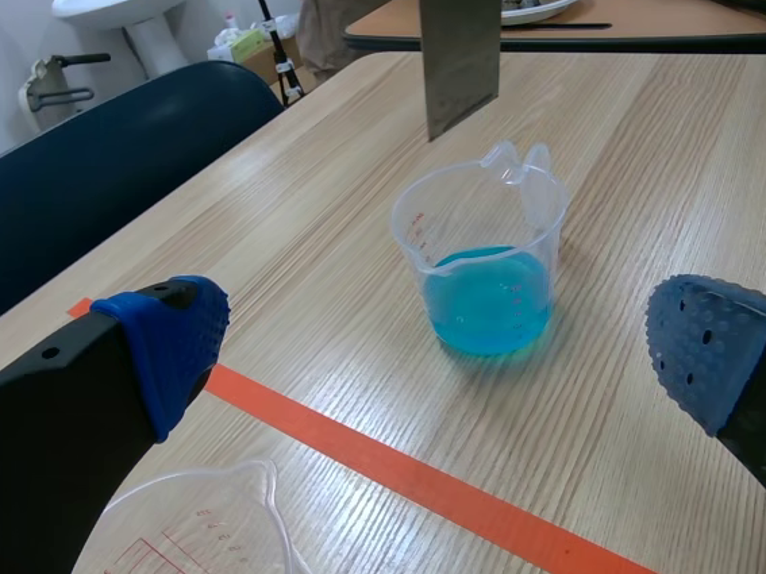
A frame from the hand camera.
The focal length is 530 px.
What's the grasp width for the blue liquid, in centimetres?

6.8 cm

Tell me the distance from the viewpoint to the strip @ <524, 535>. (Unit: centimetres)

23.6 cm

